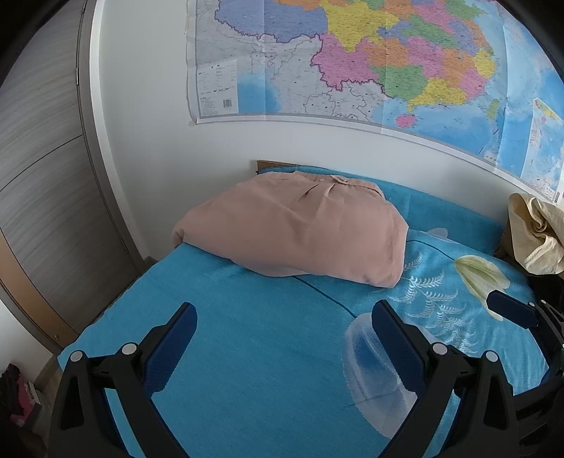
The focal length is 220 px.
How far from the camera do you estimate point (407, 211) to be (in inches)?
15.04

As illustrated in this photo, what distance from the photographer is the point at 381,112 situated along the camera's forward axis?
31.6 cm

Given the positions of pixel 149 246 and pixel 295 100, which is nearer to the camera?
pixel 295 100

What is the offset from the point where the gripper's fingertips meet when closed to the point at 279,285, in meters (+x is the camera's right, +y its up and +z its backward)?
(-0.004, -0.018, -0.135)

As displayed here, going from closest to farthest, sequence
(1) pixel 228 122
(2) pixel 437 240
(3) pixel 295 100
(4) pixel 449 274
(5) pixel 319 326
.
1. (5) pixel 319 326
2. (4) pixel 449 274
3. (2) pixel 437 240
4. (3) pixel 295 100
5. (1) pixel 228 122

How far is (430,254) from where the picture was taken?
28.9 cm

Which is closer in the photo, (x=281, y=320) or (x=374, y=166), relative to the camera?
(x=281, y=320)

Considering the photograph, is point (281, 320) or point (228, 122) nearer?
point (281, 320)

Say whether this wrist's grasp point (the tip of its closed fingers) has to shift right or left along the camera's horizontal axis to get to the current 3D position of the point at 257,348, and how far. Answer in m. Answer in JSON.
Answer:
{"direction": "left", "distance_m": 0.025}

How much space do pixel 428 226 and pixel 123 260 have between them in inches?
59.43

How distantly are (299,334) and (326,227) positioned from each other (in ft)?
0.43

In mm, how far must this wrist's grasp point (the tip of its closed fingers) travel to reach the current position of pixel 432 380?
98

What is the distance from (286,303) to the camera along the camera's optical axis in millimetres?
244

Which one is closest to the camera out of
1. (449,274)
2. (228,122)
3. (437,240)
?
(449,274)

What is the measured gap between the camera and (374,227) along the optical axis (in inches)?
10.36

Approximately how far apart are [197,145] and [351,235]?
21.06 inches

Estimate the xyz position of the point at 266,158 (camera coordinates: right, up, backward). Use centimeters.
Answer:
(-3.8, 20.1, -49.4)

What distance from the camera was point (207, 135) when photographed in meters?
0.53

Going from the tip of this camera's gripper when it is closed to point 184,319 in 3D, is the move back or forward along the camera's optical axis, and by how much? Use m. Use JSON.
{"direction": "back", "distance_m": 0.041}

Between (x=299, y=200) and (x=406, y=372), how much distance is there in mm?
279

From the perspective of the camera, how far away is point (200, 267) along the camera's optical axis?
29.0cm

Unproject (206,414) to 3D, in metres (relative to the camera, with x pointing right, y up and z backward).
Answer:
(-0.069, -0.158, -0.143)

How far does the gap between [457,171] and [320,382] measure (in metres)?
0.42

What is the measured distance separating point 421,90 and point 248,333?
46.1 cm

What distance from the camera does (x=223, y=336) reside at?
8.28 inches

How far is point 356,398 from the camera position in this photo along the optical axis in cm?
15.4

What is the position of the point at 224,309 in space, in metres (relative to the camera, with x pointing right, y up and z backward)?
(-0.067, -0.078, -0.237)
